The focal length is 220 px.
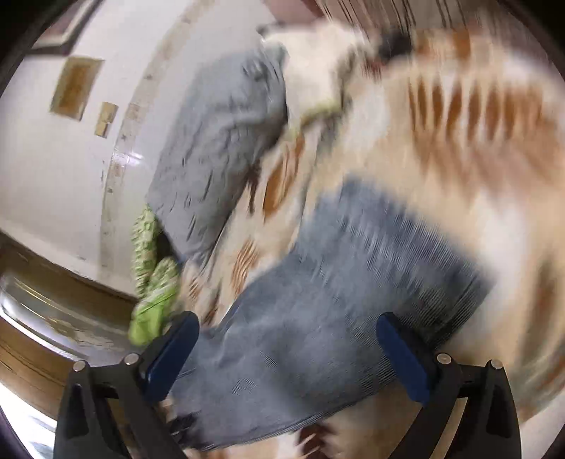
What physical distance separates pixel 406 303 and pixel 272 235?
0.227 m

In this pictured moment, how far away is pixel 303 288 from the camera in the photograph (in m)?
0.211

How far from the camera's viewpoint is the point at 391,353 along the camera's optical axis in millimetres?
90

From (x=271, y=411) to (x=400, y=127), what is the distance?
313mm

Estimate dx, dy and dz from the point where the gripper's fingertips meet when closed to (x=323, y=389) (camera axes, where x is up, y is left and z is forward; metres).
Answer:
(-0.077, -0.029, 0.019)

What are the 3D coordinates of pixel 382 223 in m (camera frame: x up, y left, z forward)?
(0.021, -0.078, 0.164)

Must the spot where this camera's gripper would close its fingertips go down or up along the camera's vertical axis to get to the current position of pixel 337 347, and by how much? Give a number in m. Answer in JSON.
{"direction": "down", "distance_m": 0.042}

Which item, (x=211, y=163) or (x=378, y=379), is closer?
(x=378, y=379)

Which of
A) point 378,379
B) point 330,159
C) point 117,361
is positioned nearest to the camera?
point 378,379

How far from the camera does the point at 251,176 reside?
49.8 cm

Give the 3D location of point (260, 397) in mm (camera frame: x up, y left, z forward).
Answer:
(-163, 28, 197)

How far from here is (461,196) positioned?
0.361ft

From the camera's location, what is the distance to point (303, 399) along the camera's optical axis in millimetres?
157

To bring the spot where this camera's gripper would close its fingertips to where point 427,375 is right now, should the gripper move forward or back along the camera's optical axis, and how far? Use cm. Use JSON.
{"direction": "back", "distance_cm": 7.2}

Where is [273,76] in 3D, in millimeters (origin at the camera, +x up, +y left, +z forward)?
(344, 25, 332)

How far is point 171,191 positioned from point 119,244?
0.822m

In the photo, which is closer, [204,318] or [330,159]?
[330,159]

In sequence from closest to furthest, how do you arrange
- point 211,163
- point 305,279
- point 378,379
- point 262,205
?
point 378,379
point 305,279
point 262,205
point 211,163

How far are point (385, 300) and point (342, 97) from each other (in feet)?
1.026

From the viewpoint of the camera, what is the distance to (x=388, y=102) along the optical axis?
0.586 ft

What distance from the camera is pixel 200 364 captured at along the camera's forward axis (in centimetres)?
34.8

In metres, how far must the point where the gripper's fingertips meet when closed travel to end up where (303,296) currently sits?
0.080

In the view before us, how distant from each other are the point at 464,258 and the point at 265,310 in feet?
0.663

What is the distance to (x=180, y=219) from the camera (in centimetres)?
57.0

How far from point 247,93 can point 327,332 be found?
1.444 ft

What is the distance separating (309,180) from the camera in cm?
28.9

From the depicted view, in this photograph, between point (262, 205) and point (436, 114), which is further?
point (262, 205)
